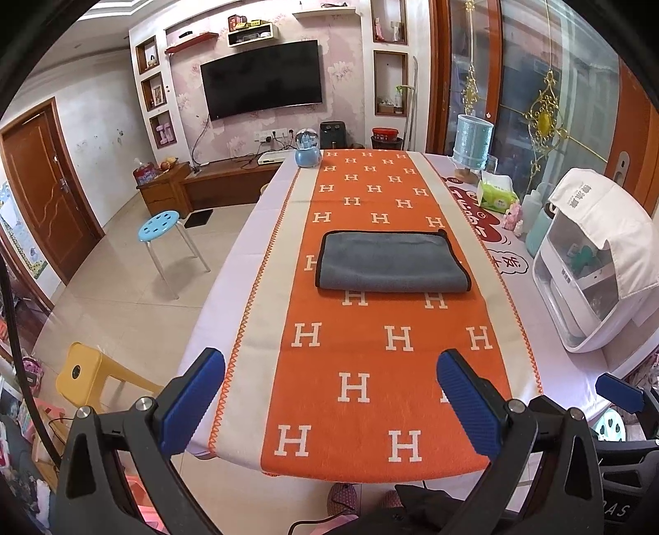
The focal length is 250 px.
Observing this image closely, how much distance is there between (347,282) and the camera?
1.497ft

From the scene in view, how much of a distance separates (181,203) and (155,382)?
1.76m

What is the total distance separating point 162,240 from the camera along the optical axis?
2003 millimetres

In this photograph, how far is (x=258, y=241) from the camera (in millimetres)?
595

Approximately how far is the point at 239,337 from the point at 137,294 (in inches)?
69.00

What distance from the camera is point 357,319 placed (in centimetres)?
42.3

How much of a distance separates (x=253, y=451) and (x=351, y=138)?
2.42 meters

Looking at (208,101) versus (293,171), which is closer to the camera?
(293,171)

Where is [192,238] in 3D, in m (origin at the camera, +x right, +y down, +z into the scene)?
(-1.172, -0.350, 1.967)

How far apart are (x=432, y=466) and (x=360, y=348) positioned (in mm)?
215

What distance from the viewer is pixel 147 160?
2.43 meters

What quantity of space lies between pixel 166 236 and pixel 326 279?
2.26 metres

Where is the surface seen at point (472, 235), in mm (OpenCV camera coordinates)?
(375, -113, 574)

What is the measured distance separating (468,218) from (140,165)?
2809 mm

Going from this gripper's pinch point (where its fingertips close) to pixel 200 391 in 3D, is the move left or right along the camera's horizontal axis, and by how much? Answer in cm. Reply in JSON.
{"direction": "left", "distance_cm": 5.0}

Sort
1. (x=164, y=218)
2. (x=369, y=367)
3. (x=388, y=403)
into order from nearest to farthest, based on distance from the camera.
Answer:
(x=388, y=403) < (x=369, y=367) < (x=164, y=218)

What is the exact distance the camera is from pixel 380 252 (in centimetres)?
52.2

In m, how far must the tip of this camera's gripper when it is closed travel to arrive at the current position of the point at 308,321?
0.30

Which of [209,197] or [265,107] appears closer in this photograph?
[265,107]

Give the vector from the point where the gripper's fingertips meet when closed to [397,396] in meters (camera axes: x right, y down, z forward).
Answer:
(0.099, 0.133, 0.194)

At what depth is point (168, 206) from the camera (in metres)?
2.15

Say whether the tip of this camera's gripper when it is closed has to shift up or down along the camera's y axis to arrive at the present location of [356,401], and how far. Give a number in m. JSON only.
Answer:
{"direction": "down", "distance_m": 0.137}

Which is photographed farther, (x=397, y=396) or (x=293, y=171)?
(x=293, y=171)

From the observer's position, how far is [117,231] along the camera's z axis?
7.551 feet

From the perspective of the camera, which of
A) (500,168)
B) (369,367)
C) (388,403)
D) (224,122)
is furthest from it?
(224,122)

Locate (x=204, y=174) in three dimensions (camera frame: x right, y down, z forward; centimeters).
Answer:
(-118.9, -100.5, 208.4)

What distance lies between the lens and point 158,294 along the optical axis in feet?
5.08
